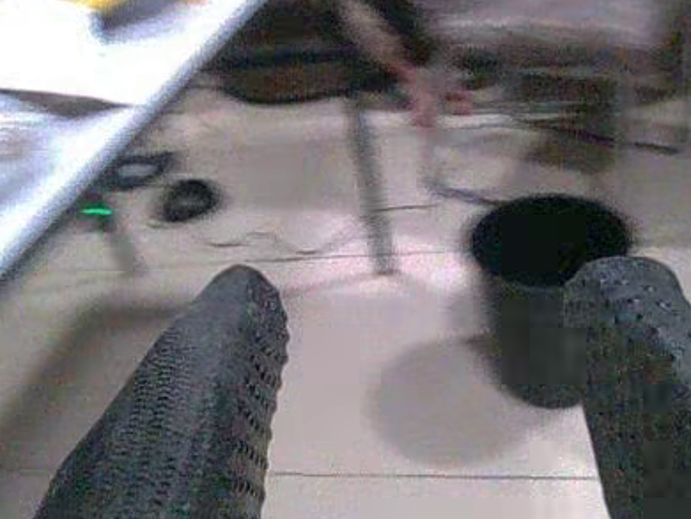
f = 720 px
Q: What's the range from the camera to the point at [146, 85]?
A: The point at [146, 85] sits about 21.6 in away.
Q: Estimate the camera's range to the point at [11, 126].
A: 17.7 in or so.
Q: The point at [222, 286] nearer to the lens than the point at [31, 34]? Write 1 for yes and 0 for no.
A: 1
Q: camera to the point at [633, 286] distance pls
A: Approximately 3.4 in.
